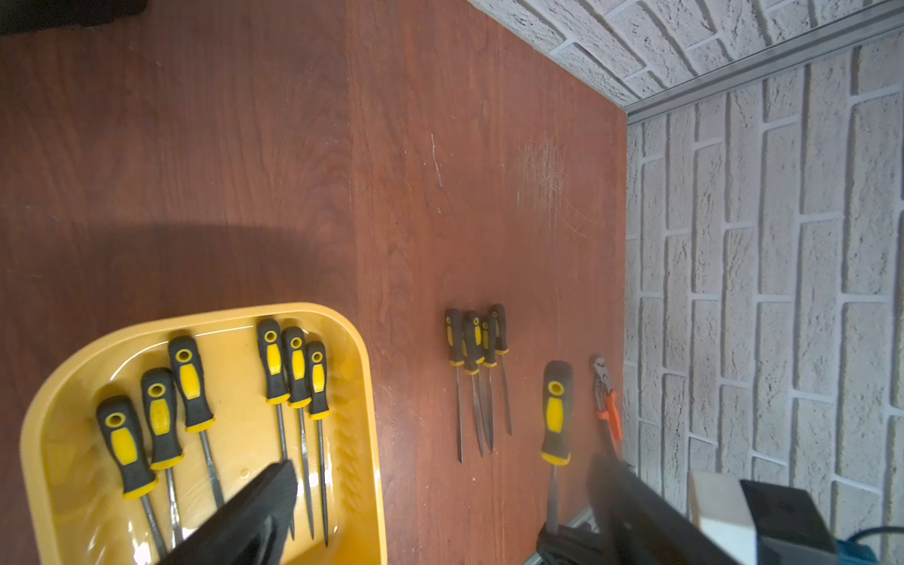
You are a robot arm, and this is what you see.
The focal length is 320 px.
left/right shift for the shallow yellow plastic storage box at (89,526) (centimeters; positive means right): -19.9
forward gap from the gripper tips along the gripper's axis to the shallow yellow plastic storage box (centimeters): 3.8
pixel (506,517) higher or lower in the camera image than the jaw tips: lower
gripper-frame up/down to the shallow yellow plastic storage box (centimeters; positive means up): -10.2
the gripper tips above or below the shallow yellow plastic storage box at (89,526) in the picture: above
